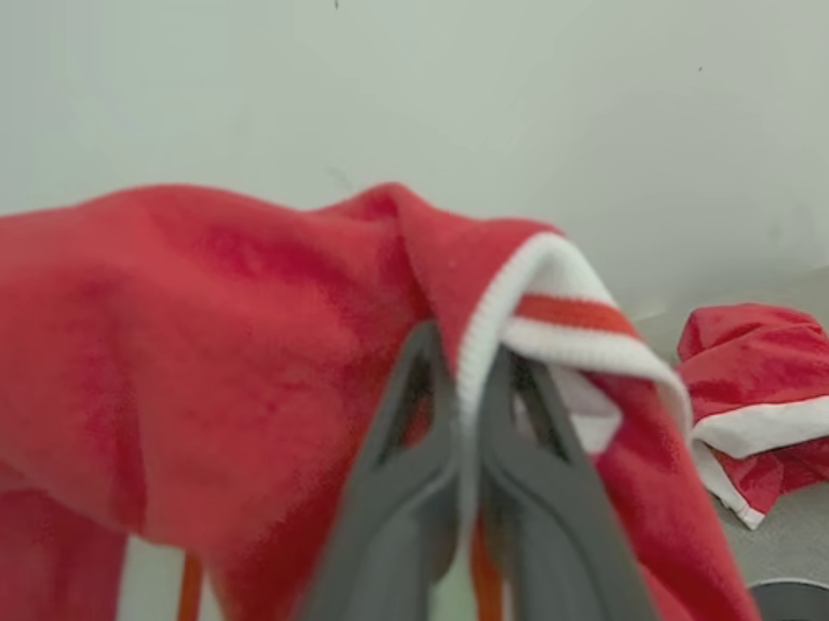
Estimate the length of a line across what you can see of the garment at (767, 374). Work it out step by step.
Real size ≈ 14.3 cm
Endpoints: (736, 305), (816, 481)
Size in pixels = √((816 − 736)² + (481 − 305)²) = 193 px
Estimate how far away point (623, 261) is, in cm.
112.8
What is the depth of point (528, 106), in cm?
89.0
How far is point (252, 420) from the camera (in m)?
0.109
